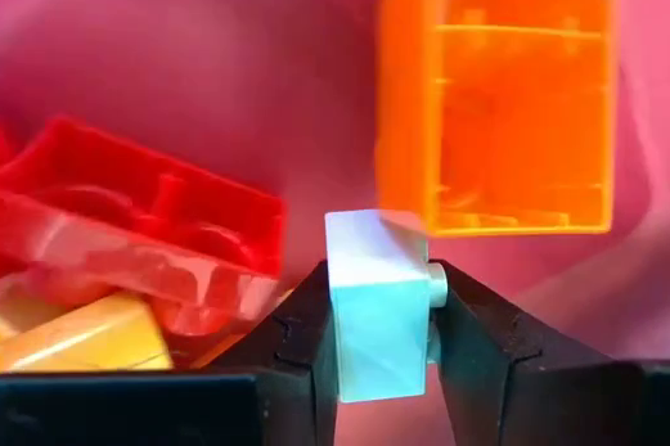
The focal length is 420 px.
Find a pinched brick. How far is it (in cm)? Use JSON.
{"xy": [377, 303], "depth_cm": 8.5}
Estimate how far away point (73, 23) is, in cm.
9.7
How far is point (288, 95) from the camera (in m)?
0.113
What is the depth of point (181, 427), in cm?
3.5
